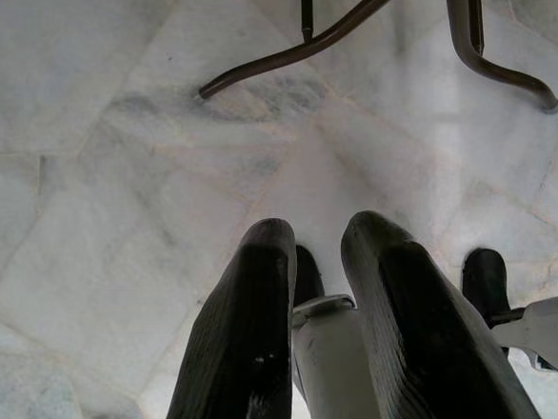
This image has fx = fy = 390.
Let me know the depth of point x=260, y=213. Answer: From the viewpoint of this photo, point x=260, y=213 is 26.0 in away.
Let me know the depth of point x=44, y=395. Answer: From the viewpoint of this photo, point x=44, y=395 is 25.6 in away.
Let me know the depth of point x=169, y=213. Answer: From the viewpoint of this photo, point x=169, y=213 is 26.2 in away.
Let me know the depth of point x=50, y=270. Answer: From the viewpoint of this photo, point x=50, y=270 is 26.2 in away.
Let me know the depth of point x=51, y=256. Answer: From the viewpoint of this photo, point x=51, y=256 is 26.2 in away.
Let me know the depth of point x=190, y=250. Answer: From the viewpoint of this photo, point x=190, y=250 is 26.0 in away.
